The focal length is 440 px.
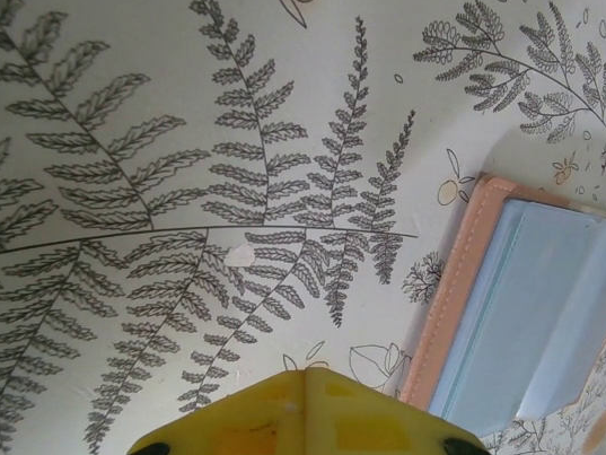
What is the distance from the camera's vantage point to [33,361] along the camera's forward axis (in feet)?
0.269

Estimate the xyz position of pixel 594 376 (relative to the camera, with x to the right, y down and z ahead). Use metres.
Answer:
(0.178, 0.091, 0.267)

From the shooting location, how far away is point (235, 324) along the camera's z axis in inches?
4.14

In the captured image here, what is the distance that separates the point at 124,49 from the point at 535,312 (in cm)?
16.2

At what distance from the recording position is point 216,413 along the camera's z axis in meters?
0.072

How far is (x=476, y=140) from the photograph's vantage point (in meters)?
0.132

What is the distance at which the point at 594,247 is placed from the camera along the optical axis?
173 millimetres

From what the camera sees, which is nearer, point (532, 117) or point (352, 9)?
point (352, 9)

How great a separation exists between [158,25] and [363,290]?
0.085 meters

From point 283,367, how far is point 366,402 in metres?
0.048

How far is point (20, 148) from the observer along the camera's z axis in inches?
2.75

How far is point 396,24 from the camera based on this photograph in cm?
10.2

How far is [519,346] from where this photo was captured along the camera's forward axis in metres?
0.168

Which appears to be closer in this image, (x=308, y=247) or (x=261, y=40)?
(x=261, y=40)

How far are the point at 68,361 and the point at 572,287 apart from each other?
0.179 metres

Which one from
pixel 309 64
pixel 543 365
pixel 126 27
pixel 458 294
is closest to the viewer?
pixel 126 27

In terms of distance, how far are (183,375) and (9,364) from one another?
0.036m

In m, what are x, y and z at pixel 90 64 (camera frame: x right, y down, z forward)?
(-0.035, -0.027, 0.071)

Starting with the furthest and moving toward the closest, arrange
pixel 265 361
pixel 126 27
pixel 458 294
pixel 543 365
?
pixel 543 365
pixel 458 294
pixel 265 361
pixel 126 27

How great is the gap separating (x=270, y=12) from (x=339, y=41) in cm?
1.8

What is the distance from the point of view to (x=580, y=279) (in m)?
0.178

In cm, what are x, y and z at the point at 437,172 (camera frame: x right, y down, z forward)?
(3.8, -1.6, 12.6)
